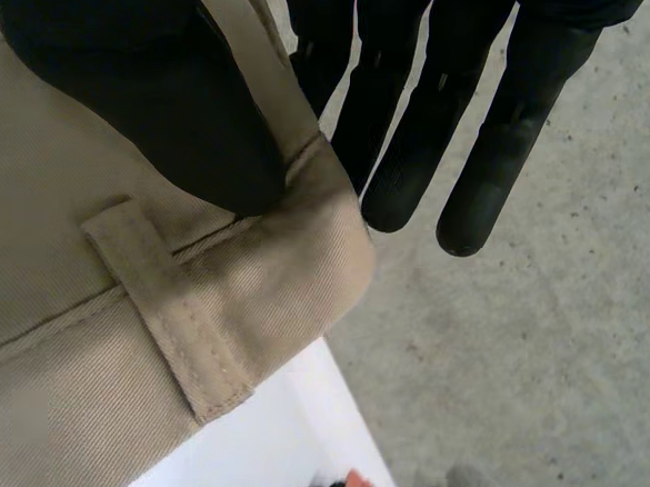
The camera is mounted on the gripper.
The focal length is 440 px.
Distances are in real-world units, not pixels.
From the spot at (573,199), how far is the spot at (417,210)? No need to be exact.

8 inches

I want to know how far the spot at (615,459) is from the camera. No need to be exact.

22 inches

How far does the camera sit from the spot at (493,429)? No need to be exact.

23 inches

Give me the direct distance from the spot at (315,364) to the spot at (281,374). No need to be exact.

4 inches

Estimate depth: the spot at (367,337). No need to be exact.

24 inches

I'd like to know which is nearer the camera: the spot at (417,210) or the spot at (281,374).

the spot at (281,374)

